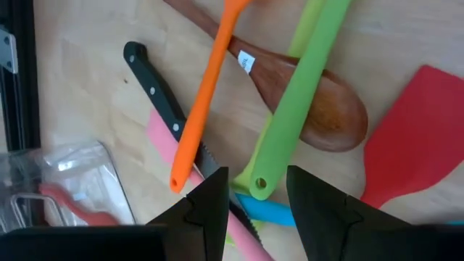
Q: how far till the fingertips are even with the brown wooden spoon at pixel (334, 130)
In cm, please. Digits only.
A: 2.0
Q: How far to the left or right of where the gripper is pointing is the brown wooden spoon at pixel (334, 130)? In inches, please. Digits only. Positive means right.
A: 1.7
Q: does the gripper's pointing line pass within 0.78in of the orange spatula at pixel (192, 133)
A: no
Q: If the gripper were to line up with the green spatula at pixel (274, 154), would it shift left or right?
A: right
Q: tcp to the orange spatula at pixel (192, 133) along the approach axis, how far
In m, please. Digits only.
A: 0.059
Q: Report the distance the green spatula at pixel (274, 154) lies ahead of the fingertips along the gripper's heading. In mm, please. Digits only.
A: 17
